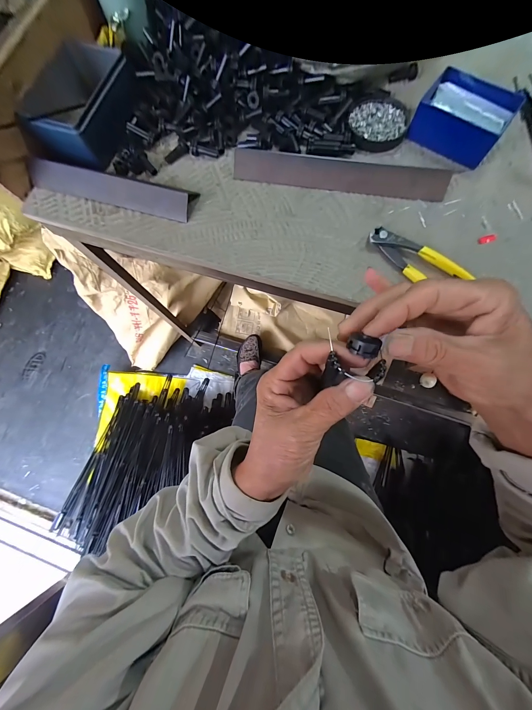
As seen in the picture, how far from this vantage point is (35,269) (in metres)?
1.282

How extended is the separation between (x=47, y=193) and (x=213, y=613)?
0.545m

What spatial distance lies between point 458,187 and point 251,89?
0.322m

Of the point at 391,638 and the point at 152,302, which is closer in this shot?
the point at 391,638

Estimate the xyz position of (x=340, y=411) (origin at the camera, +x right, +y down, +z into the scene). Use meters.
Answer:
(0.045, 0.034, 0.164)

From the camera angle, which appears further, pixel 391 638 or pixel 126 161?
pixel 126 161

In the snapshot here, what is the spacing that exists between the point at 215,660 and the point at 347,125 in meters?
0.584

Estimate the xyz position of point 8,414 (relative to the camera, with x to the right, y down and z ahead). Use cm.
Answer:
(-114.9, 26.5, 120.0)

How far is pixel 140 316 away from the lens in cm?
87.9

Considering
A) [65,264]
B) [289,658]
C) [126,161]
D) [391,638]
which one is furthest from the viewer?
[65,264]

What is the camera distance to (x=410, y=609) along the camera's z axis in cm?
21.7

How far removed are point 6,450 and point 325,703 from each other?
1.612 meters

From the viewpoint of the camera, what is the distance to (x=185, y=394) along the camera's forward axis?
3.319ft

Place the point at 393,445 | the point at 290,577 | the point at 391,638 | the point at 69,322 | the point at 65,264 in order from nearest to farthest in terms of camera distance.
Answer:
1. the point at 391,638
2. the point at 290,577
3. the point at 65,264
4. the point at 393,445
5. the point at 69,322

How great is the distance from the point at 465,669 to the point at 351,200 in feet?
1.489

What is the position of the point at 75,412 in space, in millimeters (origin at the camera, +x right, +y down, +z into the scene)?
(-837, 251, 1185)

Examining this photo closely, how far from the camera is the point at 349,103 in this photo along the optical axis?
0.374 metres

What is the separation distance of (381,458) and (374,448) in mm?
43

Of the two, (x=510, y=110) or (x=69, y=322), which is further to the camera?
(x=69, y=322)

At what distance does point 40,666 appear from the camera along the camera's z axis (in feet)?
0.577

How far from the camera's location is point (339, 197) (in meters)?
0.369

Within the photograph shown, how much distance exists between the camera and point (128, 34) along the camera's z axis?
1.364ft

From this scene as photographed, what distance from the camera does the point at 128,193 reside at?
0.359 m
